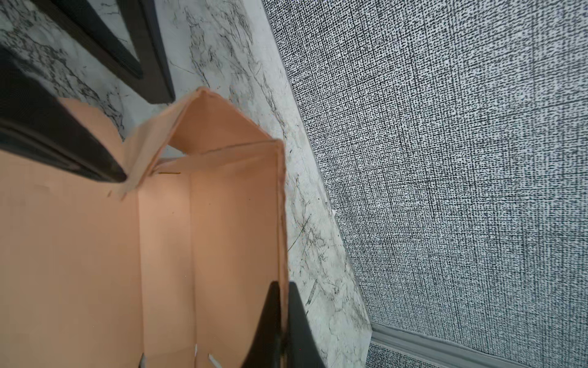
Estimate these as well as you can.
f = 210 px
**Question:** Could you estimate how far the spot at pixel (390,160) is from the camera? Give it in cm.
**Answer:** 39.3

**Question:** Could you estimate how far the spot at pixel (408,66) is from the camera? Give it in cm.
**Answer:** 32.0

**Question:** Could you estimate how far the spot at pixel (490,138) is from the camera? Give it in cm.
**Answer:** 30.7

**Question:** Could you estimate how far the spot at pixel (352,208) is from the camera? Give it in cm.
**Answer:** 47.0

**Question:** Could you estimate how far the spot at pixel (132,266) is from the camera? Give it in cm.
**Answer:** 15.9

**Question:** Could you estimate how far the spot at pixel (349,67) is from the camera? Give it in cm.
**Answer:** 36.0

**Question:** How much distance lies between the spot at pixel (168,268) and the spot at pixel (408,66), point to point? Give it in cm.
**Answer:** 39.8

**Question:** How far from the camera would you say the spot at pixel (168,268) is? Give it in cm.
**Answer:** 16.5

